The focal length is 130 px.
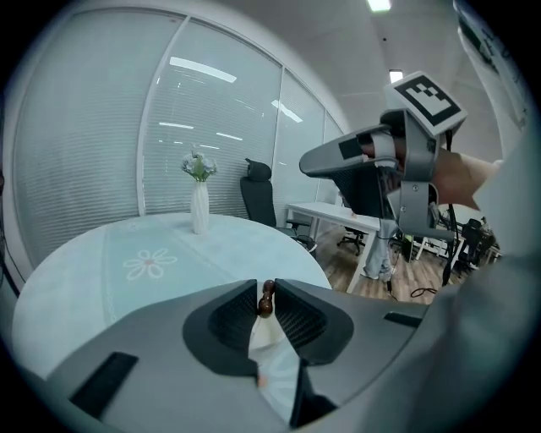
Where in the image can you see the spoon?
(265, 298)

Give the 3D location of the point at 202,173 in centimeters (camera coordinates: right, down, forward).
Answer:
(-24.6, -16.1, 43.1)

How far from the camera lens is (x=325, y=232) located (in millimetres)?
2735

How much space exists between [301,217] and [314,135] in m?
1.250

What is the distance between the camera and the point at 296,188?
1.647 metres

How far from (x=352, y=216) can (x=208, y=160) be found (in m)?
1.365

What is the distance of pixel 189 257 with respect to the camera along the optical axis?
1.094ft

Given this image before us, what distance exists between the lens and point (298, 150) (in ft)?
4.908

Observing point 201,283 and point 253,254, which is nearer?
point 201,283

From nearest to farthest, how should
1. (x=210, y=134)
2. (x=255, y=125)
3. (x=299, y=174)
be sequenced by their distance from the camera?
(x=210, y=134) < (x=255, y=125) < (x=299, y=174)

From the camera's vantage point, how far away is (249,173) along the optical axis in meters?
0.905

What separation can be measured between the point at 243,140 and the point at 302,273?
106.8cm

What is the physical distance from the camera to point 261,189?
108.6 centimetres

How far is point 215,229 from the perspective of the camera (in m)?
0.560

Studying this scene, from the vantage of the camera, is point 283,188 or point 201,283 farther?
point 283,188

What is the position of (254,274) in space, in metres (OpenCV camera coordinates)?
(-0.037, 0.146, 0.305)

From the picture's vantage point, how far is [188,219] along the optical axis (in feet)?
2.104

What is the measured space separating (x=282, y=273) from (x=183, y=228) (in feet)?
1.563
